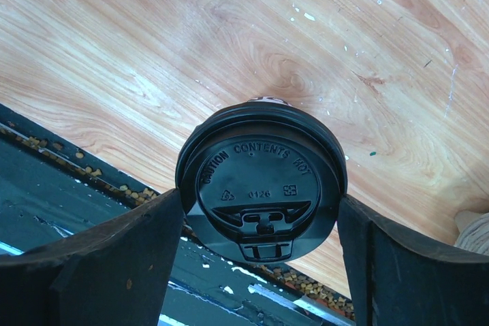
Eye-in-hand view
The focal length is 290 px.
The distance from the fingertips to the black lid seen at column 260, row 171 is 24mm.
